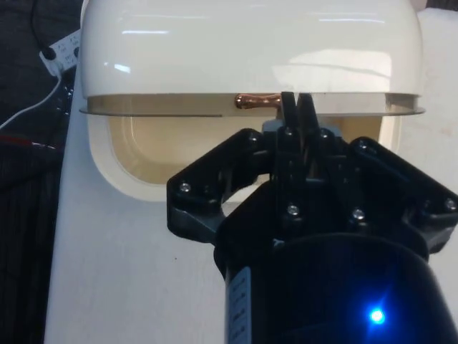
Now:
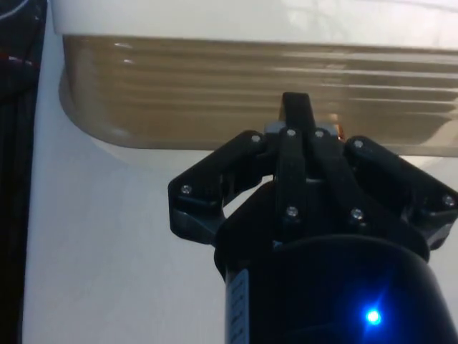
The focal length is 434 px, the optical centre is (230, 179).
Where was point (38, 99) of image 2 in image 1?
[64, 160]
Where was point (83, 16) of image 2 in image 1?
[104, 82]
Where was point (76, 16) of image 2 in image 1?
[99, 82]
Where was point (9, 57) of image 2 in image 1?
[33, 143]
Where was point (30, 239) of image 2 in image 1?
[52, 280]
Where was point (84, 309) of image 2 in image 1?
out of view
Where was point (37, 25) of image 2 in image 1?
[59, 114]
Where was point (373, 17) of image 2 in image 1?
[285, 73]
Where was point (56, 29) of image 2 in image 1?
[84, 94]
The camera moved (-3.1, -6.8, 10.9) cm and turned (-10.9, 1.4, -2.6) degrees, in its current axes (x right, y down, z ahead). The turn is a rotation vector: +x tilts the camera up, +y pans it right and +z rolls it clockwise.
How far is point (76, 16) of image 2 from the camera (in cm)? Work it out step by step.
In image 1: (99, 82)
Lens distortion: small
Corrected for the turn = (99, 82) rotated by (10.9, -1.4, 2.6) degrees = (85, -18)
Shift in y = -18 - 16 = -34 px
Pixels from centre = -18 - 179 = -197 px
Depth = (focal length · move down - pixels from centre · move ahead) / shift = (434 · (-6.8) - (-197) · 10.9) / (-34) = (-2951.2 - (-2147.3)) / (-34) = -803.9 / (-34) = 23.6 cm
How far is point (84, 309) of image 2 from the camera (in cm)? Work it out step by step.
In image 1: out of view, so can't triangulate
Depth ≈ 61.7 cm
